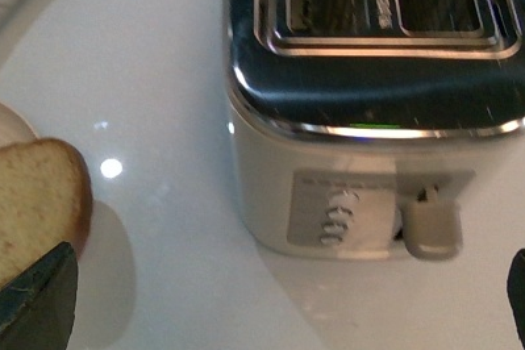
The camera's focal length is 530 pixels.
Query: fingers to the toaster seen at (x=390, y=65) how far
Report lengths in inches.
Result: That's about 6 in.
